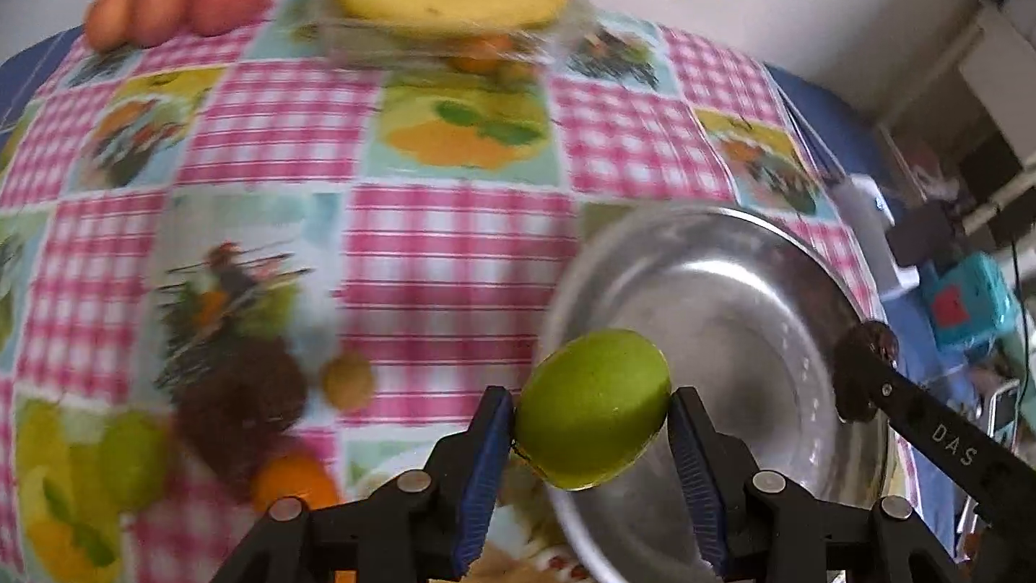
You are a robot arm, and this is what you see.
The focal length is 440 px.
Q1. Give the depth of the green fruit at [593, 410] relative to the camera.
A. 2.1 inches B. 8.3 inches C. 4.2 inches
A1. C. 4.2 inches

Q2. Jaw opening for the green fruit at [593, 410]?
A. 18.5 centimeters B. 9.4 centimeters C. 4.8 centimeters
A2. C. 4.8 centimeters

